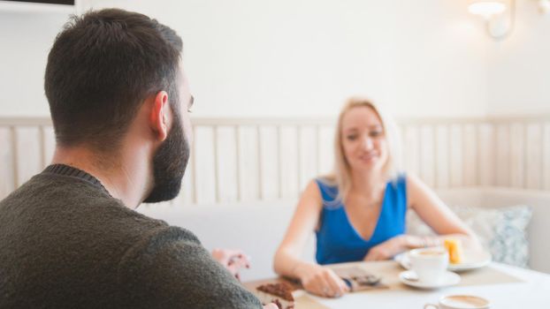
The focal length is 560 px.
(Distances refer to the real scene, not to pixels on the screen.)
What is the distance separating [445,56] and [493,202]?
0.86m

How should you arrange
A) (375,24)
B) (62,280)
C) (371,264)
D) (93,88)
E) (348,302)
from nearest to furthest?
1. (62,280)
2. (93,88)
3. (348,302)
4. (371,264)
5. (375,24)

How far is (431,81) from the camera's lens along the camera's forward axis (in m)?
3.11

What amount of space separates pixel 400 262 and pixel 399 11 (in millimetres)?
1806

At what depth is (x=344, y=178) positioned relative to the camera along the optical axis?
221cm

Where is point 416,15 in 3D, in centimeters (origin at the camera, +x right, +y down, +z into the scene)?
(78, -77, 307)

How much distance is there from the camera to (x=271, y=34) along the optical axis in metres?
2.73

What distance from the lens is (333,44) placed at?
2.86 meters

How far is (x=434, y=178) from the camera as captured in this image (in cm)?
314

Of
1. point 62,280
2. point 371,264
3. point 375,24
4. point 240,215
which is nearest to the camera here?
point 62,280

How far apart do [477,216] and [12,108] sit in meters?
2.12

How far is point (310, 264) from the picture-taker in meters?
1.51

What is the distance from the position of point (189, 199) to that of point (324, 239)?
2.44 feet

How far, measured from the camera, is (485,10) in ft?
9.80

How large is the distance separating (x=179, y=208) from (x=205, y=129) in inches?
16.1

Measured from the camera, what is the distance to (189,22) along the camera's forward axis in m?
2.55

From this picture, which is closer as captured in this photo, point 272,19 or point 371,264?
point 371,264

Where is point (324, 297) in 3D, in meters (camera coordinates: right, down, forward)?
(0.12, 0.35, 1.34)

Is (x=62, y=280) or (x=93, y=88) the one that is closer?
(x=62, y=280)

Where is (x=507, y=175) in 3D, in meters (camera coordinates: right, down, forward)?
(1.32, 0.12, 3.16)

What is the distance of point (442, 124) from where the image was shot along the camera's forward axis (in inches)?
123

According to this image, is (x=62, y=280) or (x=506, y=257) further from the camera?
(x=506, y=257)

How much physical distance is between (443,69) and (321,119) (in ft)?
2.77
